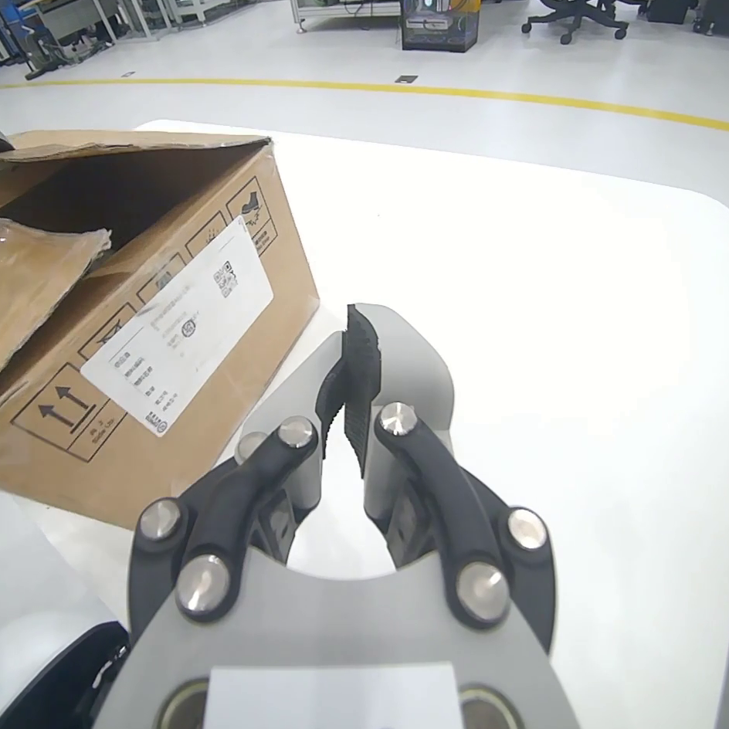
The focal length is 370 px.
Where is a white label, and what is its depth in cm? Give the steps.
Position in the image: (161, 357)
Edge pixels: (118, 404), (260, 262)
Size in pixels = sqrt((260 - 118)^2 + (404 - 262)^2) = 201 px
Actual size: about 12.2 cm
Distance from the camera = focal length * actual size / size in pixels = 370 * 12.2 / 201 = 22.5 cm
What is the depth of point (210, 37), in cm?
345.0
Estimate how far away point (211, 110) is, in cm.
232.7
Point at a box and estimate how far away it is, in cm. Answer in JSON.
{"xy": [78, 349], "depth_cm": 16.2}
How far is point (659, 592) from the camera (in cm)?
19.6
